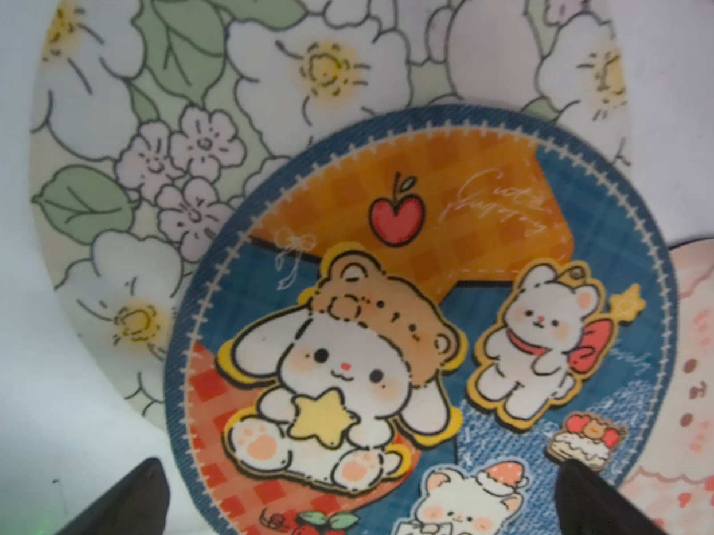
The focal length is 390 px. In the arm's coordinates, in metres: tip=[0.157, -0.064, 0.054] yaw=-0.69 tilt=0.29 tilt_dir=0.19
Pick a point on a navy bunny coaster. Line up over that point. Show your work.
Navy bunny coaster: at (421, 352)
Spot straight below the gripper: (350, 400)
Gap right in the picture ~ 0.023 m
Gap up in the picture ~ 0.014 m
Picture right, in the arm's axes = (cos(yaw), sin(yaw)) = (cos(-0.69), sin(-0.69)) = (0.771, -0.637)
Picture up, in the arm's axes = (-sin(yaw), cos(yaw)) = (0.637, 0.771)
Move = gap right * picture right + gap up * picture up = 0.023 * (0.771, -0.637) + 0.014 * (0.637, 0.771) = (0.027, -0.004) m
Goal = tip + move = (0.157, -0.064) + (0.027, -0.004) = (0.184, -0.068) m
Distance to move = sqrt(0.027**2 + (-0.004)**2) = 0.027 m
Lined up before the move (within 0.02 m)? 0.027 >= 0.02, so no
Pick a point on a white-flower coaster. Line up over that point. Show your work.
White-flower coaster: at (241, 71)
Spot straight below the gripper: (350, 400)
Gap right in the picture ~ -0.027 m
Gap up in the picture ~ 0.092 m
Picture right, in the arm's axes = (cos(yaw), sin(yaw)) = (cos(-0.69), sin(-0.69)) = (0.771, -0.637)
Picture up, in the arm's axes = (-sin(yaw), cos(yaw)) = (0.637, 0.771)
Move = gap right * picture right + gap up * picture up = -0.027 * (0.771, -0.637) + 0.092 * (0.637, 0.771) = (0.038, 0.088) m
Goal = tip + move = (0.157, -0.064) + (0.038, 0.088) = (0.195, 0.024) m
Distance to move = sqrt(0.038**2 + 0.088**2) = 0.096 m
Lined up before the move (within 0.02 m)? 0.096 >= 0.02, so no
